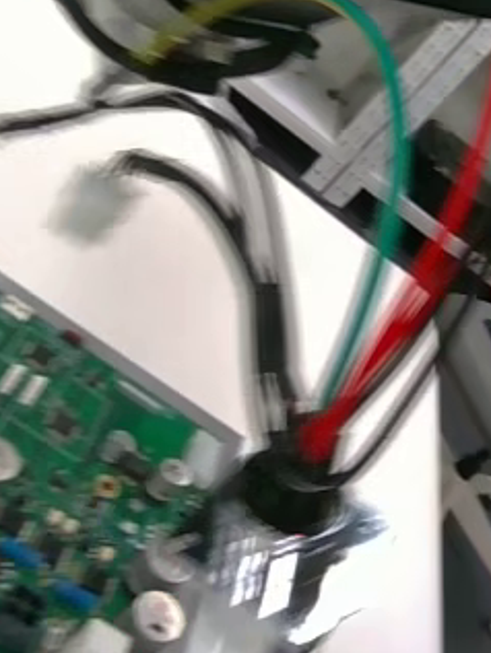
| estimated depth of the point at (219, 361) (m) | 0.661 |
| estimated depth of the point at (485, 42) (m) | 2.271 |
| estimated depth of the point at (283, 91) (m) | 2.629 |
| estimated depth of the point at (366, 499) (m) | 0.660 |
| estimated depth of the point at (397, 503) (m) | 0.685 |
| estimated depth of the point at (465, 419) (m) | 1.992 |
